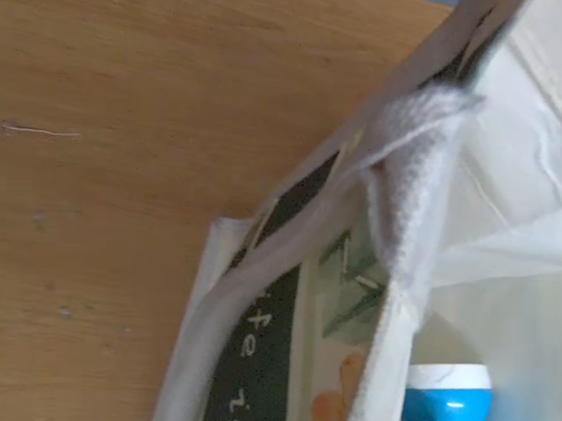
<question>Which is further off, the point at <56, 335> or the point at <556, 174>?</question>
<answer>the point at <56, 335></answer>
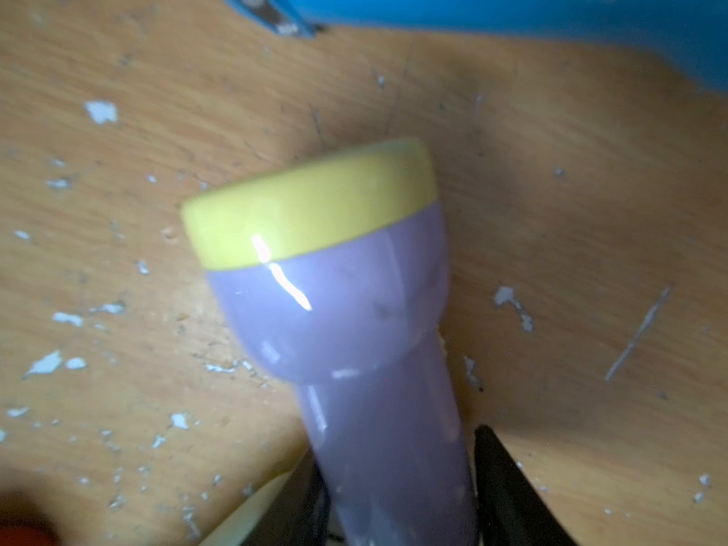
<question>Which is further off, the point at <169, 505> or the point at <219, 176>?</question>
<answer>the point at <169, 505></answer>
